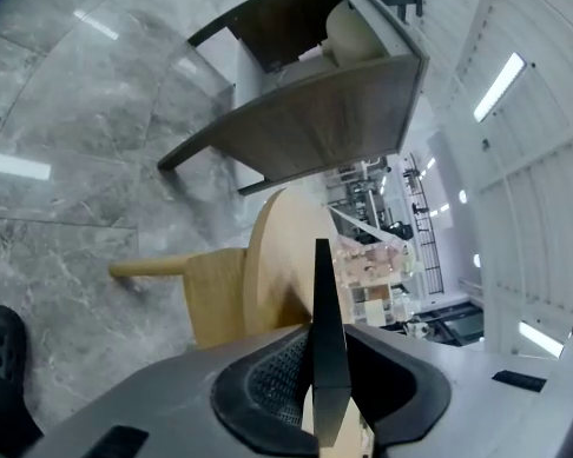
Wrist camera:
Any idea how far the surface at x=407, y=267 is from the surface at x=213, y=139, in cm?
57
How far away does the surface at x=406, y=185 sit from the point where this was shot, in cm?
414
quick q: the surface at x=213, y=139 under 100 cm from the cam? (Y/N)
Y
